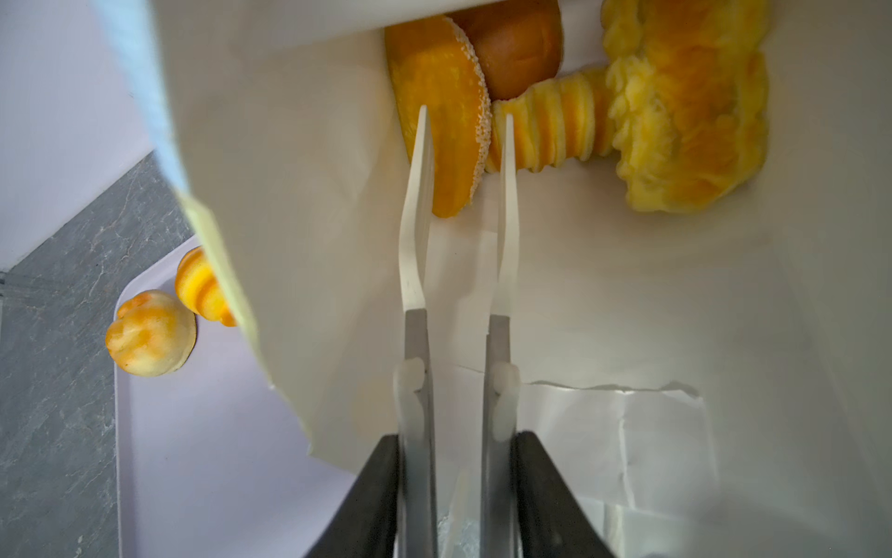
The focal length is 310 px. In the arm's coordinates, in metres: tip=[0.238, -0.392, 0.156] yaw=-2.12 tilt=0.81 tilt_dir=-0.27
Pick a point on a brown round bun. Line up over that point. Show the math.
Brown round bun: at (516, 43)
Where the gripper would land: (449, 456)
Offset right in the picture ~ 0.029 m
Offset up in the picture ~ 0.207 m
Picture right, in the arm's axes = (cos(yaw), sin(yaw)) = (cos(-2.12), sin(-2.12)) = (-0.522, -0.853)
Picture up, in the arm's axes = (-sin(yaw), cos(yaw)) = (0.853, -0.522)
Move = offset right * picture right + offset up * picture up = 0.029 * (-0.522, -0.853) + 0.207 * (0.853, -0.522) = (0.161, -0.133) m
Goal = tip + move = (0.238, -0.392) + (0.161, -0.133) = (0.399, -0.525) m
Length of the move = sqrt(0.161**2 + (-0.133)**2) = 0.209 m
Lined up before the move (within 0.02 m)? 0.209 >= 0.02, so no
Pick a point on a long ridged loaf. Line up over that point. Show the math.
Long ridged loaf: at (555, 126)
Where the gripper would land: (449, 456)
Offset right in the picture ~ 0.049 m
Offset up in the picture ~ 0.164 m
Picture right, in the arm's axes = (cos(yaw), sin(yaw)) = (cos(-2.12), sin(-2.12)) = (-0.522, -0.853)
Picture up, in the arm's axes = (-sin(yaw), cos(yaw)) = (0.853, -0.522)
Move = offset right * picture right + offset up * picture up = 0.049 * (-0.522, -0.853) + 0.164 * (0.853, -0.522) = (0.114, -0.127) m
Goal = tip + move = (0.238, -0.392) + (0.114, -0.127) = (0.352, -0.519) m
Length of the move = sqrt(0.114**2 + (-0.127)**2) = 0.171 m
Lined up before the move (within 0.02 m)? 0.171 >= 0.02, so no
